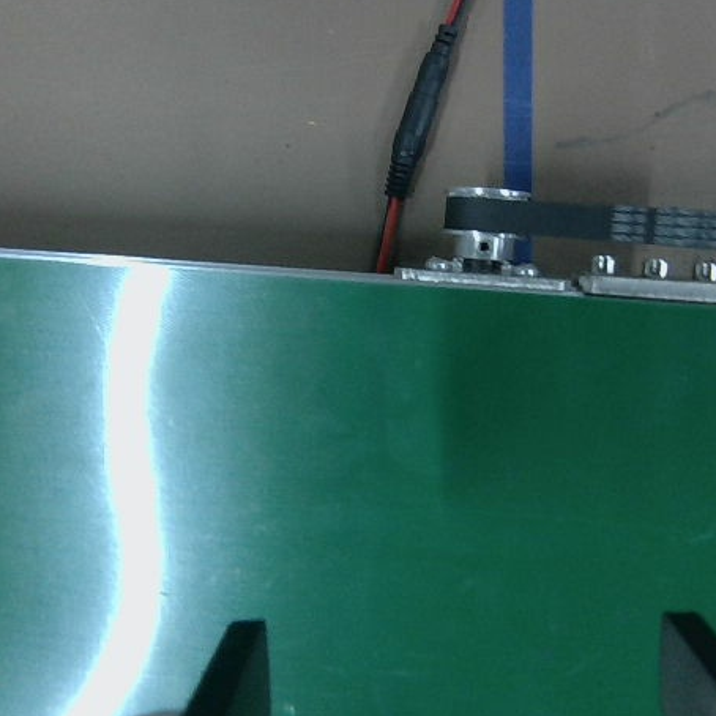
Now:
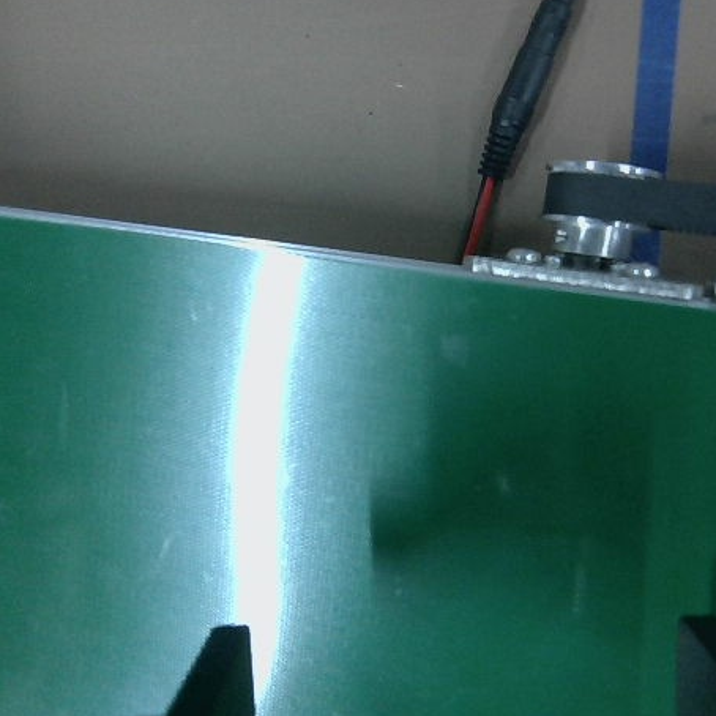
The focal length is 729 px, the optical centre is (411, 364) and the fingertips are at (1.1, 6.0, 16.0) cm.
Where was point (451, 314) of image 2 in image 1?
[388, 316]
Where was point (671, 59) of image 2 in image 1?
[528, 98]
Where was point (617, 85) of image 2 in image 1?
[488, 120]
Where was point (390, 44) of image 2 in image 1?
[301, 88]
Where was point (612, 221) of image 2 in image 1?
[498, 233]
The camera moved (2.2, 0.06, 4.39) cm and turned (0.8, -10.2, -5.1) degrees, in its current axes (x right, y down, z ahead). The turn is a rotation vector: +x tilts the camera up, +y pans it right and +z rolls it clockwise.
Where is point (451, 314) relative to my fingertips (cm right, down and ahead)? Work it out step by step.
In image 1: (388, 316)
Lens distortion: small
Corrected for the turn = (388, 316) rotated by (-0.8, 10.2, 5.1) degrees = (522, 330)
Disparity in x = 522 - 451 = 71 px
Pixels from centre = 522 - 411 = 111 px
Depth = (focal length * move right - pixels from centre * move ahead) / disparity = (729 * 2.2 - 111 * 4.39) / 71 = (1603.8 - 487.29) / 71 = 1116.51 / 71 = 15.7 cm
Right of the camera = (x - centre x) * depth / focal length = (451 - 411) * 15.7 / 729 = 0.9 cm
Down from the camera = (y - centre y) * depth / focal length = (314 - 364) * 15.7 / 729 = -1.1 cm
From the fingertips = (right, down, depth) - fingertips = (0.9, -1.1, 15.7) - (1.1, 6.0, 16.0) = (-0.2, -7.1, -0.3) cm
Would the fingertips close on that exact spot? no
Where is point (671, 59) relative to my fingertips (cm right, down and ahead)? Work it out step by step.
In image 1: (528, 98)
Lens distortion: small
Corrected for the turn = (528, 98) rotated by (-0.8, 10.2, 5.1) degrees = (690, 115)
Disparity in y = 115 - 59 = 56 px
Pixels from centre = 115 - 364 = -249 px
Depth = (focal length * move down - pixels from centre * move ahead) / disparity = (729 * 0.06 - (-249) * 4.39) / 56 = (43.74 - (-1093.11)) / 56 = 1136.85 / 56 = 20.3 cm
Right of the camera = (x - centre x) * depth / focal length = (671 - 411) * 20.3 / 729 = 7.2 cm
Down from the camera = (y - centre y) * depth / focal length = (59 - 364) * 20.3 / 729 = -8.5 cm
From the fingertips = (right, down, depth) - fingertips = (7.2, -8.5, 20.3) - (1.1, 6.0, 16.0) = (6.1, -14.5, 4.3) cm
Would the fingertips close on that exact spot? no
